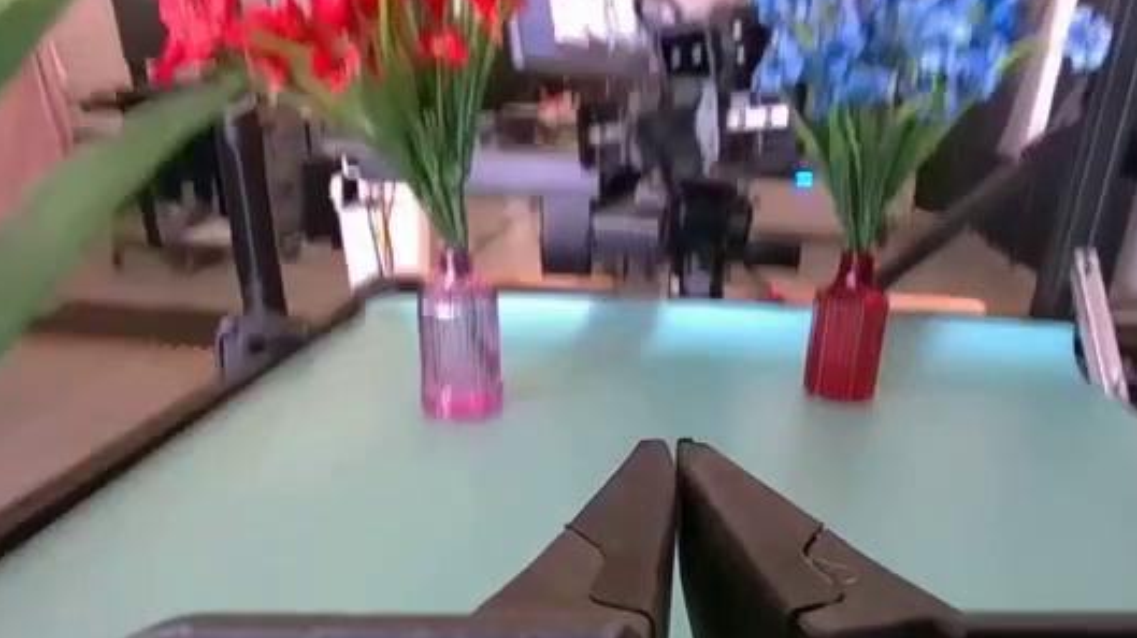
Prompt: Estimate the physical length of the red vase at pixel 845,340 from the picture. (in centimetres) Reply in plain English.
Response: Tip to tip, the red vase at pixel 845,340 measures about 12.1 centimetres.

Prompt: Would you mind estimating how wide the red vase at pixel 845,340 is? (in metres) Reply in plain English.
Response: The width across the red vase at pixel 845,340 works out to 0.057 metres.

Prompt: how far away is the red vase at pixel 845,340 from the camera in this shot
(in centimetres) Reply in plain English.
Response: Looking through the camera, the red vase at pixel 845,340 is about 55.9 centimetres away.

